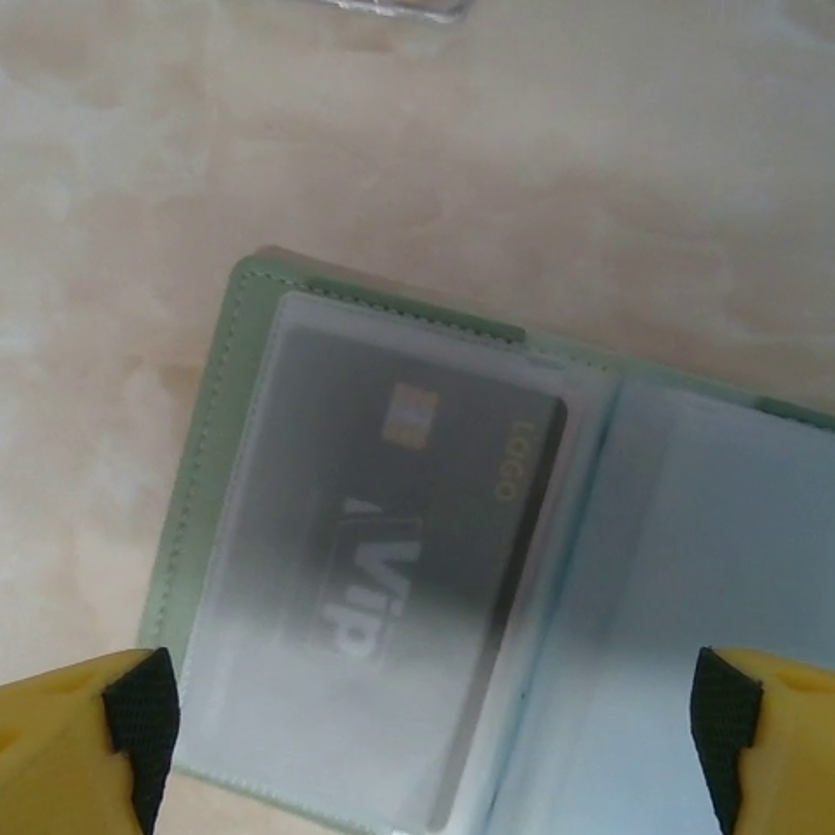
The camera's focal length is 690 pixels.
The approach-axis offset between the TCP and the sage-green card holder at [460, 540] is 3.6 centimeters.
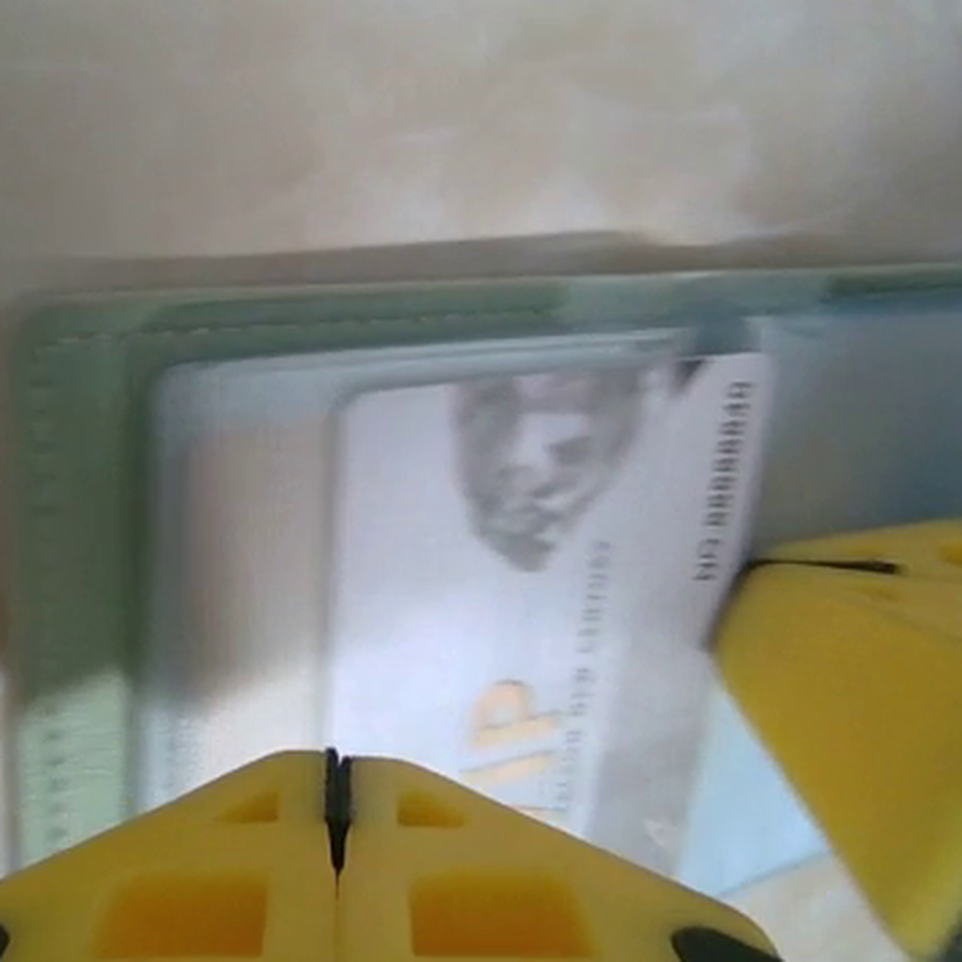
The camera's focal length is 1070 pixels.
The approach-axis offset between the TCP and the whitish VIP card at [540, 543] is 3.7 centimeters.
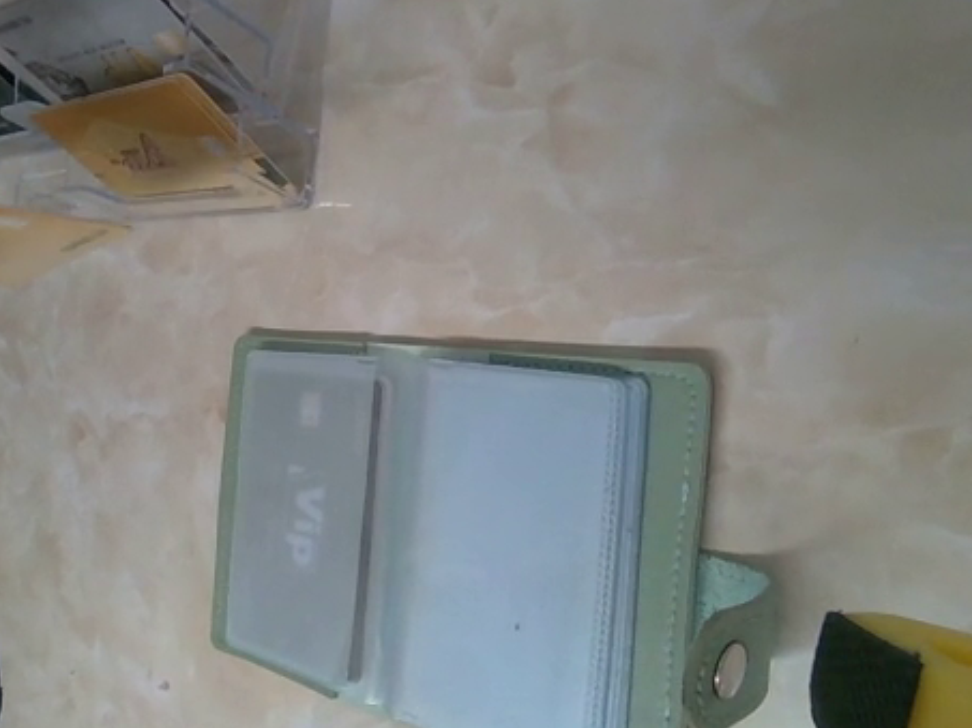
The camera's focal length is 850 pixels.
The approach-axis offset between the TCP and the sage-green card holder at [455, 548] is 10.5 centimeters.
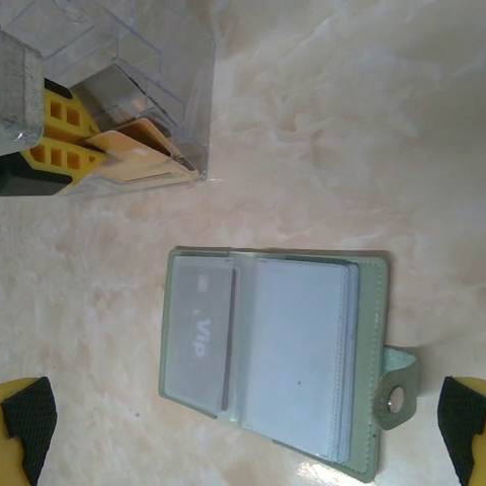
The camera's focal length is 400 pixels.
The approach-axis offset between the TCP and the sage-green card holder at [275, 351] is 10.2 centimeters.
